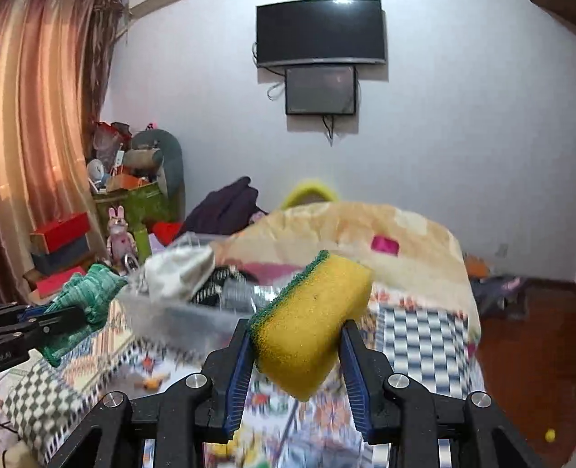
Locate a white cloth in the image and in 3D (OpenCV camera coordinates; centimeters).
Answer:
(179, 273), at (-13.5, 4.7, 32.9)

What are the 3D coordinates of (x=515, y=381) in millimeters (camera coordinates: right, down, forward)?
(1021, 627, 810)

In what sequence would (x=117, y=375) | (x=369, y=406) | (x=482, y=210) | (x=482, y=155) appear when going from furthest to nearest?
(x=482, y=210)
(x=482, y=155)
(x=117, y=375)
(x=369, y=406)

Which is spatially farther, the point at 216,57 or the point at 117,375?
the point at 216,57

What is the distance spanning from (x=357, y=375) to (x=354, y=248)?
709mm

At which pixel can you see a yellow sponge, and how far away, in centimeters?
(311, 318), 10.7 centimeters

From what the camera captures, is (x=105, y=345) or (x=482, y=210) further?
(x=482, y=210)

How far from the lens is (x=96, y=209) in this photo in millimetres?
1587

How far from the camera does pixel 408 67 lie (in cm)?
127.3

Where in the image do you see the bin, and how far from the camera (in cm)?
(193,314), 24.5 cm

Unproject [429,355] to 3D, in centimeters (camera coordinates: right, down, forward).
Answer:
(15.4, 12.9, 25.6)

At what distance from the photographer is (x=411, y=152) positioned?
144.4cm

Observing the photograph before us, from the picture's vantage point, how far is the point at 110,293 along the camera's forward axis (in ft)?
0.633

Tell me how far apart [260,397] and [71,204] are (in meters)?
1.939

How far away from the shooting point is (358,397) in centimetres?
7.2

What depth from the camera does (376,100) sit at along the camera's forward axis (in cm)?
139.6

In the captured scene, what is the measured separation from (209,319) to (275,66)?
1605 mm

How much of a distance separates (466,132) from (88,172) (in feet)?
8.081

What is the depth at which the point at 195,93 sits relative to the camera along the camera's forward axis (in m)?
1.645

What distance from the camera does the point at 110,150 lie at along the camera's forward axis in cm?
170.6

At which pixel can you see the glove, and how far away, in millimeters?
(88, 296), 182 millimeters
